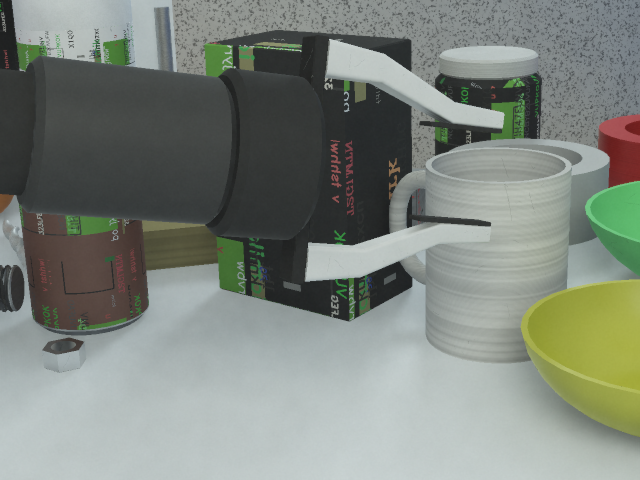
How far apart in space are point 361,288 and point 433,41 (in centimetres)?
323.9

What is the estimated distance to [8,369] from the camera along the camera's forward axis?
1.863 ft

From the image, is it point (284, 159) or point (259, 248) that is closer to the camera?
point (284, 159)

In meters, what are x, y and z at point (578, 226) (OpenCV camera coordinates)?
(0.171, -0.009, 0.726)

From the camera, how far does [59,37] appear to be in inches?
27.18

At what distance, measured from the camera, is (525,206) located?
0.53 metres

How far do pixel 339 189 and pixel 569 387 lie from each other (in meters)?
0.18

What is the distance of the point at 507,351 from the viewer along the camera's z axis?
21.81 inches

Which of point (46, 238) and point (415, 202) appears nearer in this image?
point (46, 238)

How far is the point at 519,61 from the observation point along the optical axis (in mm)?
815

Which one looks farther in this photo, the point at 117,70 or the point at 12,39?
the point at 12,39

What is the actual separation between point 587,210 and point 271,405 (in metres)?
0.25

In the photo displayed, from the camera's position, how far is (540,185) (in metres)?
0.53

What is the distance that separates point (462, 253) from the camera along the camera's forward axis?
545 mm

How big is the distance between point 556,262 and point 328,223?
0.13 m

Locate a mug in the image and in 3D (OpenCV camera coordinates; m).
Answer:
[501,269], at (0.089, 0.014, 0.540)

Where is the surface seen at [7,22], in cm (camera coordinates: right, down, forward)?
(-24.1, -16.8, 84.9)

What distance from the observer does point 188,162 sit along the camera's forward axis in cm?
42.0
